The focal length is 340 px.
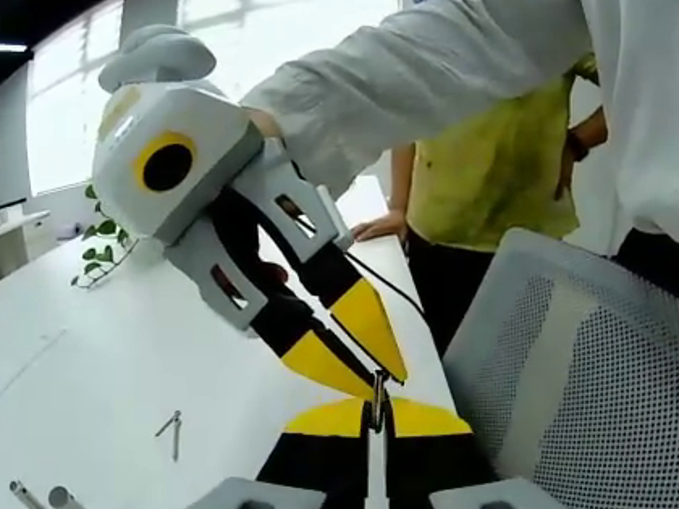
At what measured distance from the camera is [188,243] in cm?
16.4

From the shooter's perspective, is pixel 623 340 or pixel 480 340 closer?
pixel 623 340

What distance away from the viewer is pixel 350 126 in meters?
0.24

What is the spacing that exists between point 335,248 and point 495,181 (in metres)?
0.51

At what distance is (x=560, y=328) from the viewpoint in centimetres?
21.7

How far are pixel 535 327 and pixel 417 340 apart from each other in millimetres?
163

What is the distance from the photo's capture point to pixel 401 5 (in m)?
1.93

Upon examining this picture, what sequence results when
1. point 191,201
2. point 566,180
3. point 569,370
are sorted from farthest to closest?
1. point 566,180
2. point 569,370
3. point 191,201

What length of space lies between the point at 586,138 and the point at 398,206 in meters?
0.45

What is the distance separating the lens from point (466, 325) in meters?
0.33

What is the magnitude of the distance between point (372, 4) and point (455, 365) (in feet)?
8.25

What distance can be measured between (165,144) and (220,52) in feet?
8.68

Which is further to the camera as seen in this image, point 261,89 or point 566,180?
point 566,180

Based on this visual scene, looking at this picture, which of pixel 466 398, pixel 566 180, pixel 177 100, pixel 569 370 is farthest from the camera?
pixel 566 180

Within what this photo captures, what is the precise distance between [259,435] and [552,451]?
0.773 ft

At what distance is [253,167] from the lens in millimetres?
164

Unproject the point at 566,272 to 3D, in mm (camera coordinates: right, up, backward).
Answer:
(178, -15, -227)

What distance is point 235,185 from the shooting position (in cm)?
16.4

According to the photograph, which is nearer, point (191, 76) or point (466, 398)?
point (191, 76)

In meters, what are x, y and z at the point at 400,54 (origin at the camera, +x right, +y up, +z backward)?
(0.042, 0.150, -0.221)

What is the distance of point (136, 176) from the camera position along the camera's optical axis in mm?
113

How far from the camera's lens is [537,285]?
252 millimetres

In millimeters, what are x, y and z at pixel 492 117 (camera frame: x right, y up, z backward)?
(258, 237, -510)
